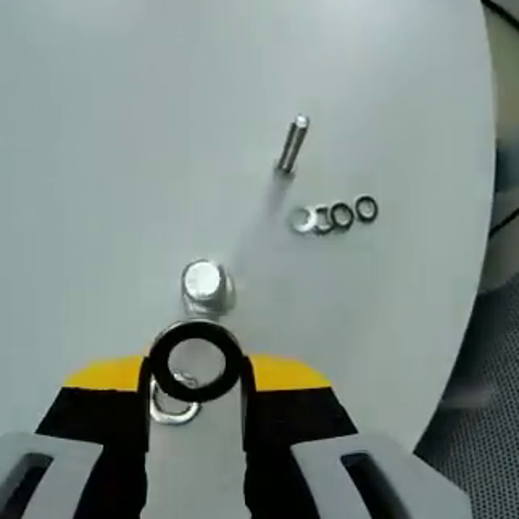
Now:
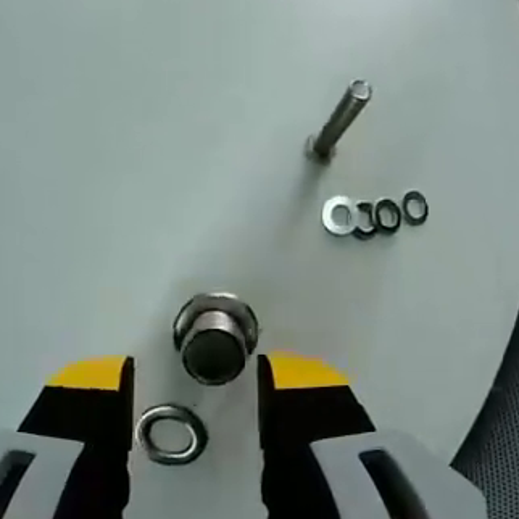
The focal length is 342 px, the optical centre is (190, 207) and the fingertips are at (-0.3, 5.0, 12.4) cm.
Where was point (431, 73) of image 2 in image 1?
[384, 96]
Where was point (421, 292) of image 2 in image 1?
[376, 279]
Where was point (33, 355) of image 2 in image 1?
[39, 361]
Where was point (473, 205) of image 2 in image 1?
[423, 205]
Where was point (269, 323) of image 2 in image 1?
[247, 321]
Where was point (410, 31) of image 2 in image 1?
[368, 60]
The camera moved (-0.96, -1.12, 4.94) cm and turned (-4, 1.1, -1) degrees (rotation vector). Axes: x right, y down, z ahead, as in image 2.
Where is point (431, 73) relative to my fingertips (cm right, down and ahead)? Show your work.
In image 1: (384, 96)
Lens distortion: too large to triangulate
Depth ≈ 18.1 cm
Right of the camera ≈ 16.7 cm
Down from the camera ≈ -9.3 cm
From the fingertips = (right, down, depth) - fingertips = (16.7, -9.3, 18.1) - (-0.3, 5.0, 12.4) = (17.0, -14.3, 5.7) cm
Would closing now pinch that exact spot? no
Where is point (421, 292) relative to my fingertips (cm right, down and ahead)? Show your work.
In image 1: (376, 279)
Lens distortion: too large to triangulate
Depth ≈ 15.2 cm
Right of the camera ≈ 12.6 cm
Down from the camera ≈ 4.7 cm
From the fingertips = (right, down, depth) - fingertips = (12.6, 4.7, 15.2) - (-0.3, 5.0, 12.4) = (12.9, -0.3, 2.8) cm
Would closing now pinch that exact spot? no
